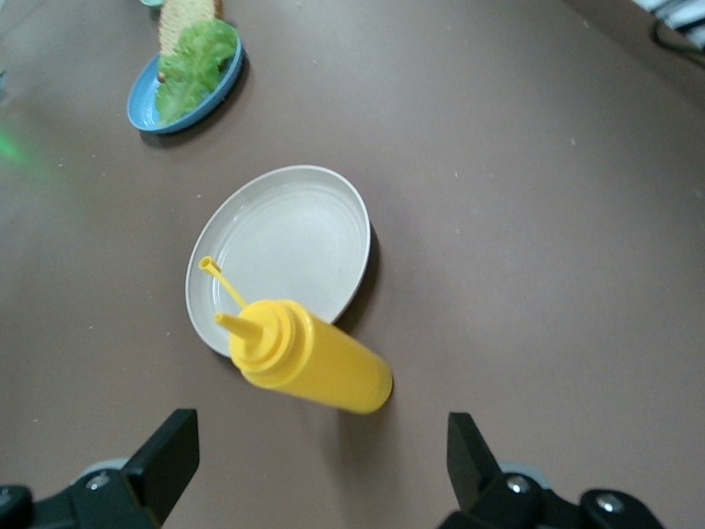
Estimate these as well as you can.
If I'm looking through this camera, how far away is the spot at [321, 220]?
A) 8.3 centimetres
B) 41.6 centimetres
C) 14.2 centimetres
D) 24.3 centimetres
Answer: B)
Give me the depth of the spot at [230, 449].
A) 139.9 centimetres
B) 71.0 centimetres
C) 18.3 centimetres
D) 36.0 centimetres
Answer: D)
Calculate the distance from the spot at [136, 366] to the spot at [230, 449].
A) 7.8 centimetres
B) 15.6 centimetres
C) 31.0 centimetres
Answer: B)
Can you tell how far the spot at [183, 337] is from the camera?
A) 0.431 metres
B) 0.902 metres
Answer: A)
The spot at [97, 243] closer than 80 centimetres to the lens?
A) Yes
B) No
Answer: A)
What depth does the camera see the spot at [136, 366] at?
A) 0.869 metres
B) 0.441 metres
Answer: B)
